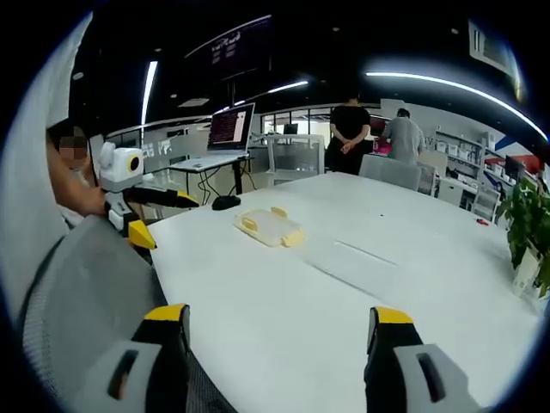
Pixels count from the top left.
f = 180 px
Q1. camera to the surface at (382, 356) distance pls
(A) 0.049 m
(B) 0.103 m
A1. A

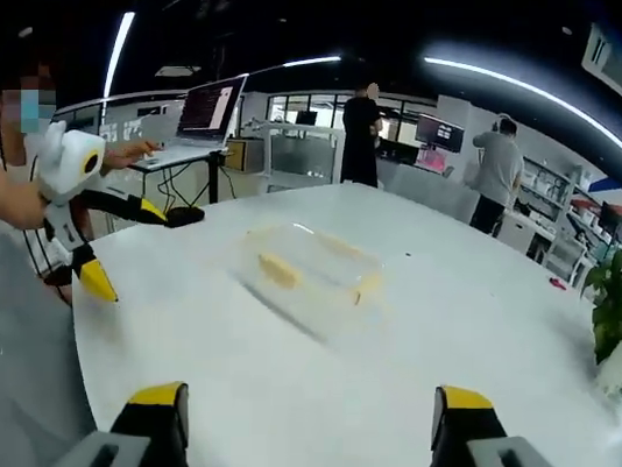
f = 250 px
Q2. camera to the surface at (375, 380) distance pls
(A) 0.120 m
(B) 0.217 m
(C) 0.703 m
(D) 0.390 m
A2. B

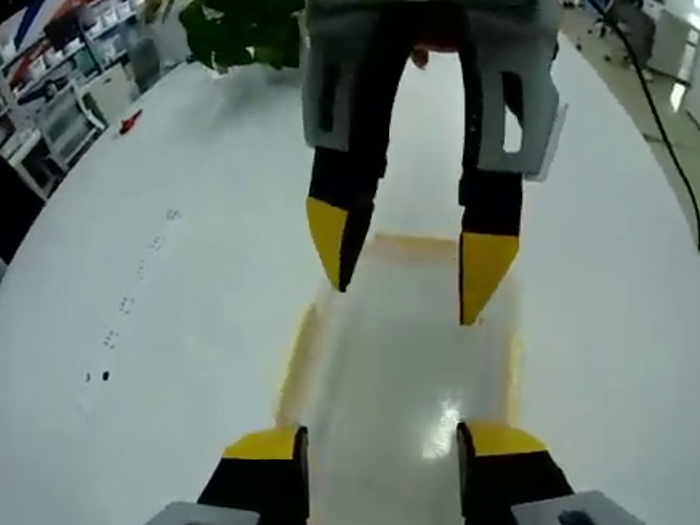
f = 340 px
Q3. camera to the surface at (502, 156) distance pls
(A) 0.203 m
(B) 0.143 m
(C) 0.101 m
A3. C

